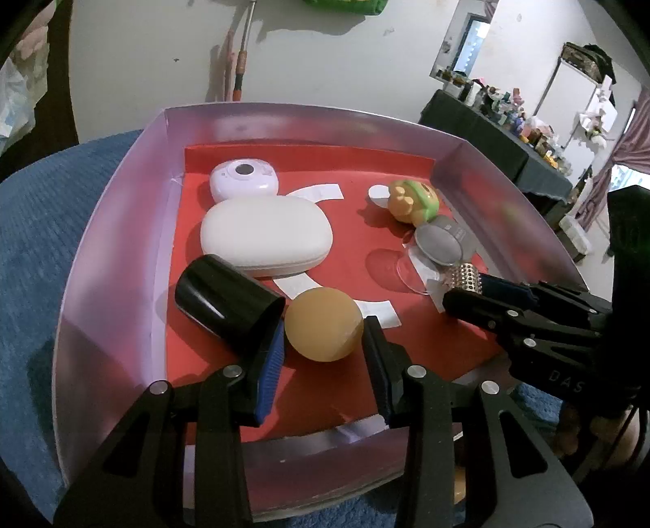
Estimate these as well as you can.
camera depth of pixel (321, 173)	222 millimetres
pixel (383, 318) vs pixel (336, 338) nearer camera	pixel (336, 338)
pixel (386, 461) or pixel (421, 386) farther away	pixel (386, 461)
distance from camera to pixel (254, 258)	131 millimetres
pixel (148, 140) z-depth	112 millimetres
